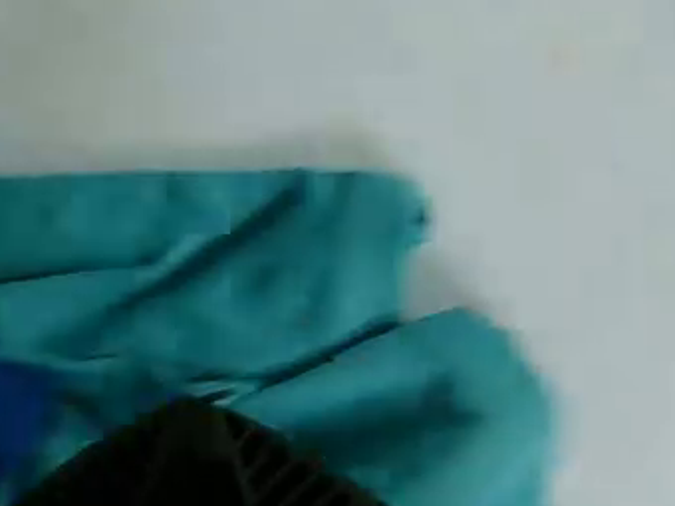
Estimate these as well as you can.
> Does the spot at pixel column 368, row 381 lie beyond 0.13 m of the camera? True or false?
True.
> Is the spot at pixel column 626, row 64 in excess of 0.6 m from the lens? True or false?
False.
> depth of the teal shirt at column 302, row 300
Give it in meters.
0.215
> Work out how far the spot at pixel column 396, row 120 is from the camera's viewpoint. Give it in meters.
0.244
